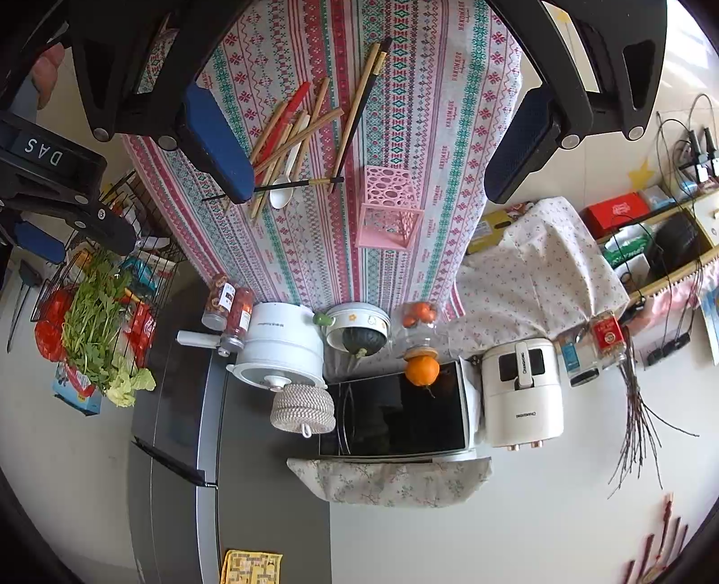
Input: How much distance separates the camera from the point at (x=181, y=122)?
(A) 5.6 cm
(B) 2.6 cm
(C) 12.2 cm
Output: A
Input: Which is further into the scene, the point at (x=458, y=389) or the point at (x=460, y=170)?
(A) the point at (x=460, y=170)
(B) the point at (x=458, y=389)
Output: B
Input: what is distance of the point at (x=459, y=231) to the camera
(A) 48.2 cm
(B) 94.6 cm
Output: A
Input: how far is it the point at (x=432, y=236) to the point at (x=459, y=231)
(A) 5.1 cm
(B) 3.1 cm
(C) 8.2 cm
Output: A
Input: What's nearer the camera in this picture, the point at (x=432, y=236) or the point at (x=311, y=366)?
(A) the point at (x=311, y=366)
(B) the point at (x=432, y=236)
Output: B
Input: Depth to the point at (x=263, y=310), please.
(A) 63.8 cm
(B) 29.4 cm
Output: A
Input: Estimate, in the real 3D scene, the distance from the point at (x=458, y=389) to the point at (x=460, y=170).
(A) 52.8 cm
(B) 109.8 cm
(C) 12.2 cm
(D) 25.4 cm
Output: A
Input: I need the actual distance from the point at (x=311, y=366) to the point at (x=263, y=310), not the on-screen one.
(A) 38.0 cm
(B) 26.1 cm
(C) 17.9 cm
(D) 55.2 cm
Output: C
